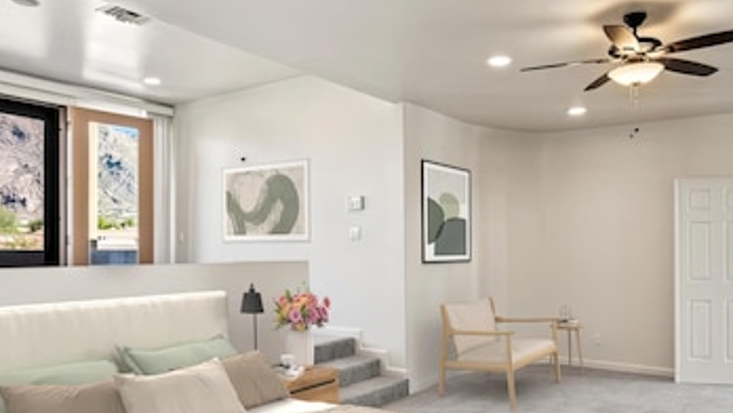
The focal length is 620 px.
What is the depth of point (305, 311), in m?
4.043
